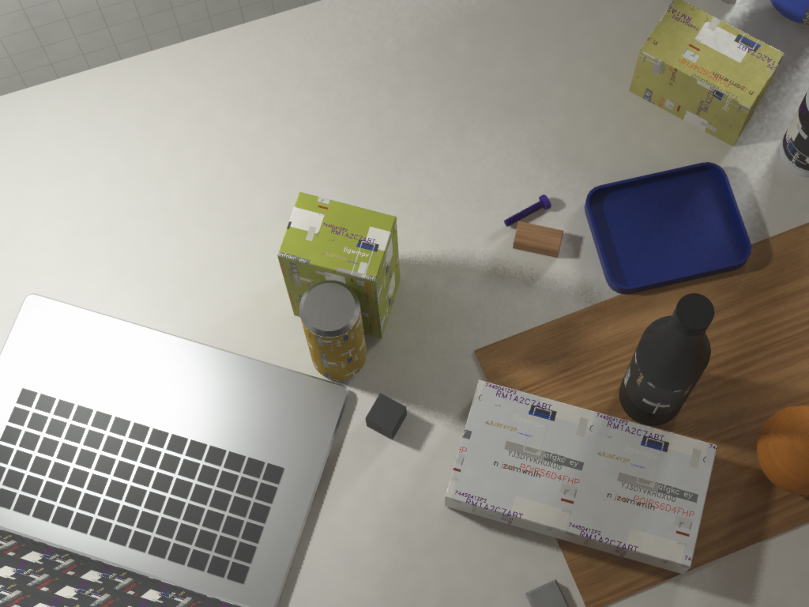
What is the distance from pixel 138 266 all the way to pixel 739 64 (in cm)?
62.0

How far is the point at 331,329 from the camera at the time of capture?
116.3 cm

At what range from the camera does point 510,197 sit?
1.351m

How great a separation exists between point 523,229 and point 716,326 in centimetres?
20.8

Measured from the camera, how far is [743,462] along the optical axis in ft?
4.100

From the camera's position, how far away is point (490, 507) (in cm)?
120.1

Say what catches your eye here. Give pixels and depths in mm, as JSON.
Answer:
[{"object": "tray", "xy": [667, 228], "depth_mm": 1331}, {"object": "bottle", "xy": [667, 362], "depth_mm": 1118}]

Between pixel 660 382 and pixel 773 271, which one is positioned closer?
pixel 660 382

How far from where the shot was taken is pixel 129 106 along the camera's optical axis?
1.396 metres

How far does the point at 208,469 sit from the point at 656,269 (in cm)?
47.2

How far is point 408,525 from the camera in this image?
1.237m

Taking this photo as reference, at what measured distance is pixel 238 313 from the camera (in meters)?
1.313

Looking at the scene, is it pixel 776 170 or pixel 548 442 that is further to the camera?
pixel 776 170

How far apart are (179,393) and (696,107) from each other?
57.9 cm

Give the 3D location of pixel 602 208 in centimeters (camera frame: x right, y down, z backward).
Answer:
(19.6, -9.5, -133.9)

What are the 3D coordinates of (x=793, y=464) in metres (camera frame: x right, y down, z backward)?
(0.341, 0.141, -1.181)

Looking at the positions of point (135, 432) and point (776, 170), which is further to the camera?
point (776, 170)

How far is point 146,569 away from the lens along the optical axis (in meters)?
1.216
